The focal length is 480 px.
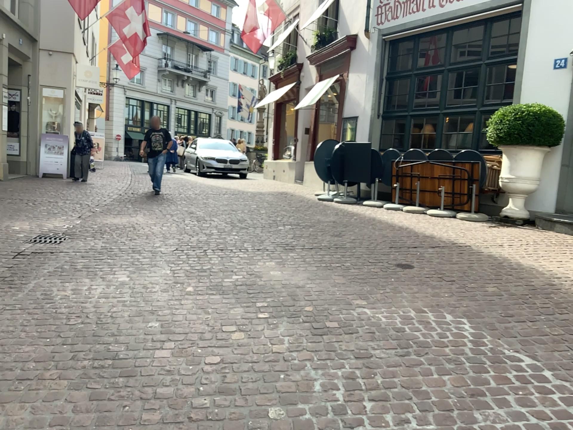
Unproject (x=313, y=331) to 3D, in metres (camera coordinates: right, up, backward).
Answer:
(0.20, -0.74, -3.07)

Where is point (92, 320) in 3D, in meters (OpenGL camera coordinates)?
(-1.27, -0.70, -3.20)

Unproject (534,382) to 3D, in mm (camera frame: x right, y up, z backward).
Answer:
(1310, -868, -2484)

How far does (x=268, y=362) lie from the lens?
2664 mm

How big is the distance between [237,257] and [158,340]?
1.93 metres

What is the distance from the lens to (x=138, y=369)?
2.58m

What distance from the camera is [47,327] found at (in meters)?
3.07

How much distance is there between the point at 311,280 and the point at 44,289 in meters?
2.15

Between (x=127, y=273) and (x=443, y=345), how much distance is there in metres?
2.70

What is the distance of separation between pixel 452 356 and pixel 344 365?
2.11ft

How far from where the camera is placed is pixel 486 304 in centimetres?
358

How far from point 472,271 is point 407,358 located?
81.2 inches

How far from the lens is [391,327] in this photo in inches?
124

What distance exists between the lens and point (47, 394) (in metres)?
2.34

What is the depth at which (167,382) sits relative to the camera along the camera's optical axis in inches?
96.7

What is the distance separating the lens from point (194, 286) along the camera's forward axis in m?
3.90

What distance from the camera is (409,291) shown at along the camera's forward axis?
3879 millimetres
